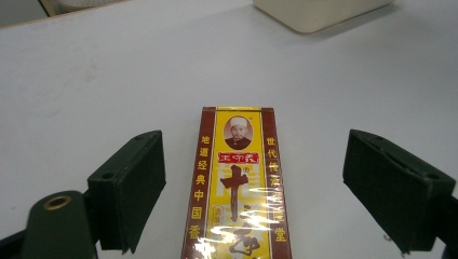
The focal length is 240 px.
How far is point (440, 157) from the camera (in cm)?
18.8
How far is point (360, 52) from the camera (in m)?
0.285
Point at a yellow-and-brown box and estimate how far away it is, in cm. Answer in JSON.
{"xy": [238, 223], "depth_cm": 13.3}
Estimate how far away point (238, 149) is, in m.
0.166
